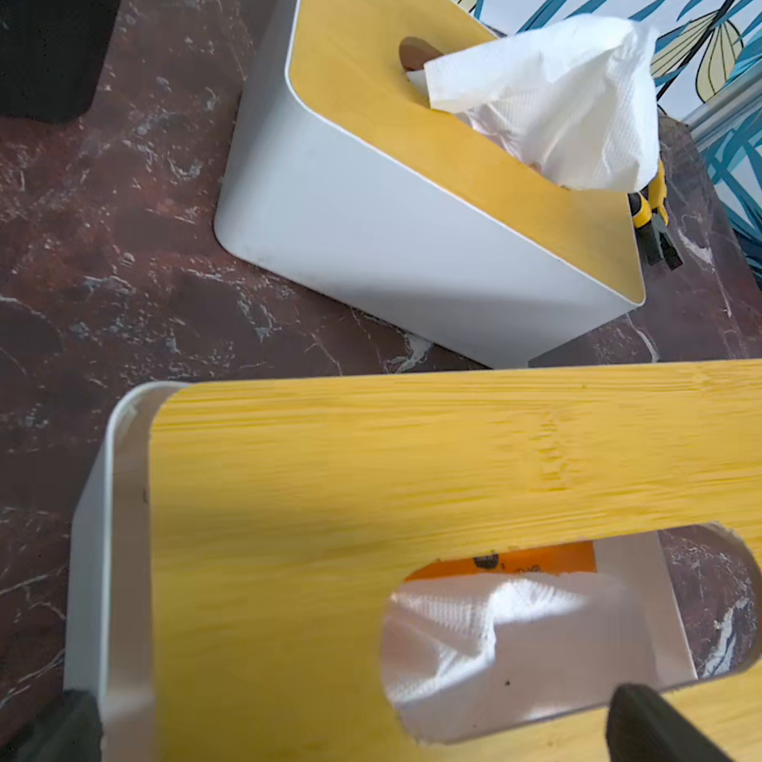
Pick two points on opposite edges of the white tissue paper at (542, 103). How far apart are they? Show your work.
Actual size ≈ 9.5 cm
Opposite edges: (429, 103), (656, 103)
Apparent size = 656 − 429 = 227 px
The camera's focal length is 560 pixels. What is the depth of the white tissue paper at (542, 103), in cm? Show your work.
Distance from the camera = focal length × actual size ÷ apparent size = 560 × 9.5 ÷ 227 = 23.4 cm
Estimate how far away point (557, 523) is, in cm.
14.4
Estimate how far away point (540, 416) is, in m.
0.150
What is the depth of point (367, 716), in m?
0.118
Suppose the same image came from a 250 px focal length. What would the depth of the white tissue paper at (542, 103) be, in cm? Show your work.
Distance from the camera = focal length × actual size ÷ apparent size = 250 × 9.5 ÷ 227 = 10.5 cm
